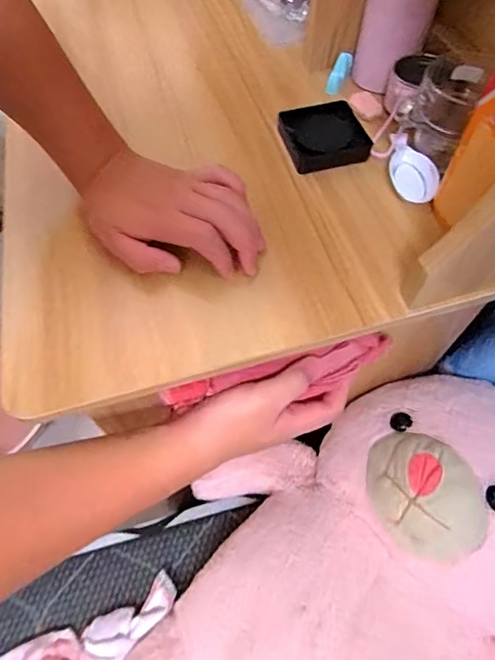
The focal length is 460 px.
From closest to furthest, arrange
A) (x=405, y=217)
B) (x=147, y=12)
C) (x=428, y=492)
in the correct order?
(x=405, y=217), (x=428, y=492), (x=147, y=12)

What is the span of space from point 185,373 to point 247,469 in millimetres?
305

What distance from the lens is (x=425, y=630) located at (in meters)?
0.47

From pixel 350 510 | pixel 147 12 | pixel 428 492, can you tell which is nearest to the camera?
pixel 428 492

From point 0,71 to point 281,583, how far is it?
21.17 inches

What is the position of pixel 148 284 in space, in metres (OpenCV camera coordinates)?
(-0.088, -0.043, 0.401)

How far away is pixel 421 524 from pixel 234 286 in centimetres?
28.6

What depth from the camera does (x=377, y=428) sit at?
1.813ft

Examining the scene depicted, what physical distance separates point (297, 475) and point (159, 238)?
1.158 feet

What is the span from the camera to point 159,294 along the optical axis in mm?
395

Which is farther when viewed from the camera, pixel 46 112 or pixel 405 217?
pixel 405 217

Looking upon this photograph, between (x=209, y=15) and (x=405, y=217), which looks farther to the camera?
(x=209, y=15)

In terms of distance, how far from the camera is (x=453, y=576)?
48.3cm

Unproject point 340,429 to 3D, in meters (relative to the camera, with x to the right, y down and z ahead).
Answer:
(0.109, 0.111, 0.586)

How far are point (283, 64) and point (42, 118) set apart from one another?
31.4 cm

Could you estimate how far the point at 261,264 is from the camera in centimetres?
39.8

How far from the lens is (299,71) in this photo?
516 mm

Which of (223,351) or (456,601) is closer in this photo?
(223,351)

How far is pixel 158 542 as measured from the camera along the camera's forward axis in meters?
0.62

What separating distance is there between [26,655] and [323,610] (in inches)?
13.17

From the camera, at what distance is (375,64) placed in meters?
0.52

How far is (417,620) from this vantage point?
47.4cm

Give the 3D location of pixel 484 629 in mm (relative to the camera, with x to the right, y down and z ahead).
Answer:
(210, 260, 482)
